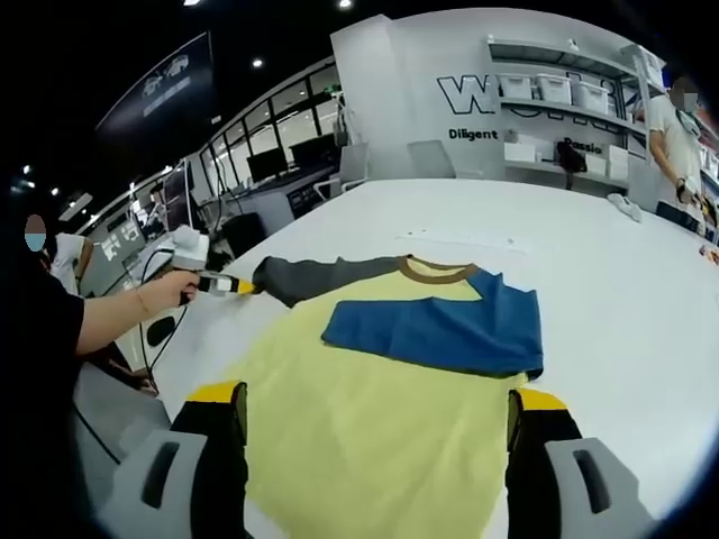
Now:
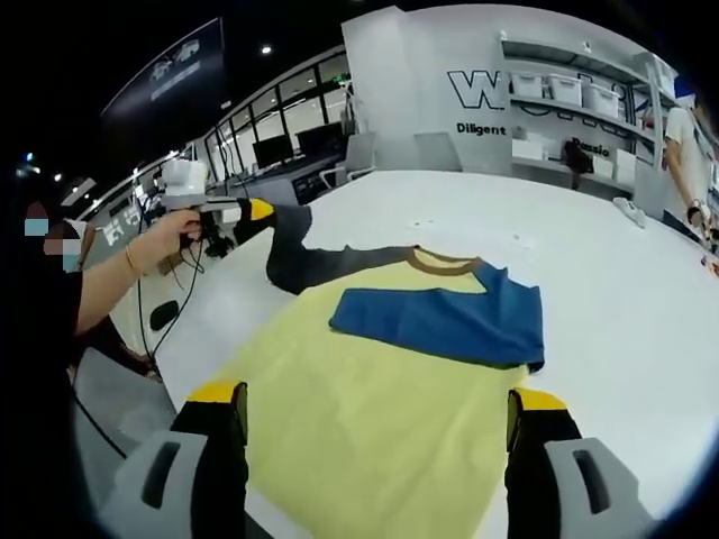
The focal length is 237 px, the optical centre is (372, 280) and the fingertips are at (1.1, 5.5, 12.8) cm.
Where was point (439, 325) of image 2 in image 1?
[433, 335]
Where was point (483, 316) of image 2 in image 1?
[478, 324]
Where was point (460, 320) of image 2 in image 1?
[454, 329]
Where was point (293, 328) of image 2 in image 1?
[286, 342]
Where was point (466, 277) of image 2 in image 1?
[460, 285]
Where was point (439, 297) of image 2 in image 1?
[433, 306]
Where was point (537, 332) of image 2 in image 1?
[535, 339]
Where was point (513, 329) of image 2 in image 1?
[510, 336]
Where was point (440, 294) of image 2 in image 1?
[434, 303]
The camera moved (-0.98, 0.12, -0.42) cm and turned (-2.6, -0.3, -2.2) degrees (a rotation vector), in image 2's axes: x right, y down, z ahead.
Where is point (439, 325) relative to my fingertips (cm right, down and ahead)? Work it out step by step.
In image 1: (433, 335)
Lens distortion: small
With the camera's turn undone = (433, 335) rotated by (2.6, 0.3, 2.2) degrees = (432, 326)
Parallax in x = 432 - 439 = -7 px, too small to triangulate
Estimated depth ≈ 28.3 cm
Right of the camera ≈ 8.2 cm
Down from the camera ≈ 5.5 cm
Offset = (right, down, depth) - fingertips = (8.2, 5.5, 28.3) - (1.1, 5.5, 12.8) = (7.1, 0.0, 15.5) cm
If I closed now, would that point be between the fingertips? no
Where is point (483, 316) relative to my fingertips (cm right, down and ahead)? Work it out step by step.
In image 1: (478, 324)
Lens distortion: small
With the camera's turn undone = (478, 324) rotated by (2.6, 0.3, 2.2) degrees = (477, 317)
Parallax in x = 477 - 483 = -6 px, too small to triangulate
Estimated depth ≈ 27.8 cm
Right of the camera ≈ 14.2 cm
Down from the camera ≈ 4.5 cm
Offset = (right, down, depth) - fingertips = (14.2, 4.5, 27.8) - (1.1, 5.5, 12.8) = (13.1, -1.0, 15.0) cm
If I closed now, would that point be between the fingertips? no
